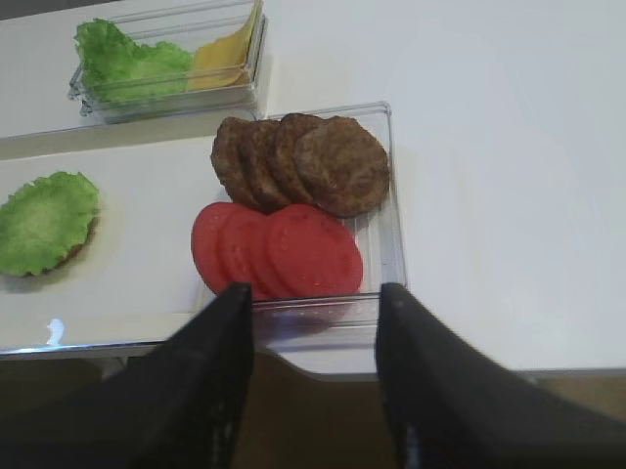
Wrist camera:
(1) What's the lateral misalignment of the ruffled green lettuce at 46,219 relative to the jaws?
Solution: My estimate is 25.2 centimeters to the left.
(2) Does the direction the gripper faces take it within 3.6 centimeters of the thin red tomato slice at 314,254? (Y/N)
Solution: N
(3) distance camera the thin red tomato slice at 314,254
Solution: Its depth is about 36.0 centimeters.
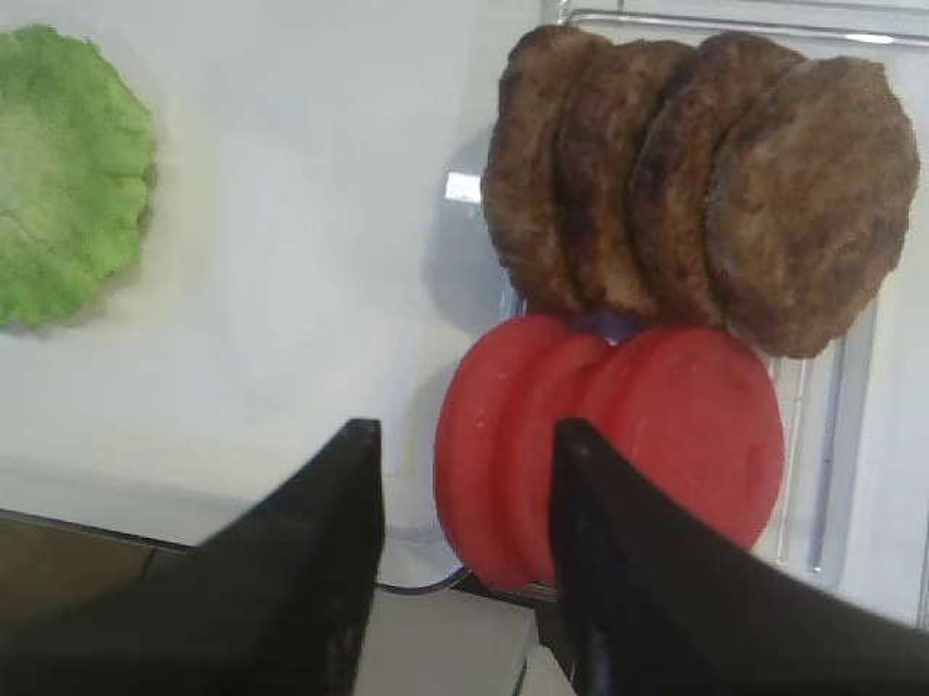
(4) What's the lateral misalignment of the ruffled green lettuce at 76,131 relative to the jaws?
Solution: My estimate is 15.0 centimeters to the left.
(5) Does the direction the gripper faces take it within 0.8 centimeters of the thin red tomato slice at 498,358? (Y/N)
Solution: N
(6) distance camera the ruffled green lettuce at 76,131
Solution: Its depth is about 27.6 centimeters.
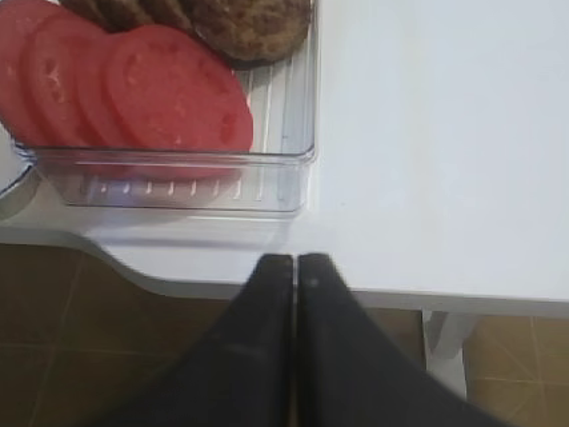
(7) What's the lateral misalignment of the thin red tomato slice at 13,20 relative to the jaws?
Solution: My estimate is 12.5 centimeters to the left.
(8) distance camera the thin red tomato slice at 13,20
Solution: Its depth is about 29.4 centimeters.
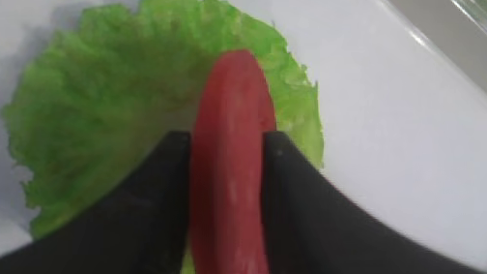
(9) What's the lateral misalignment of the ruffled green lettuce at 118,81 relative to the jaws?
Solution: My estimate is 4.1 centimeters to the left.
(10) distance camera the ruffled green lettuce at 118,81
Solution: Its depth is about 17.8 centimeters.
